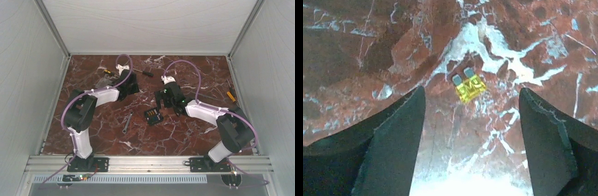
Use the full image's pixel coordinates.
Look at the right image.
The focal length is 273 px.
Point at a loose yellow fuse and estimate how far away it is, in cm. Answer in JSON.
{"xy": [470, 89], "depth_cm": 18.2}
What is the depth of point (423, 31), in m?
0.172
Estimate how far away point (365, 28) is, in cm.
16.2
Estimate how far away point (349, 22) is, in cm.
16.0
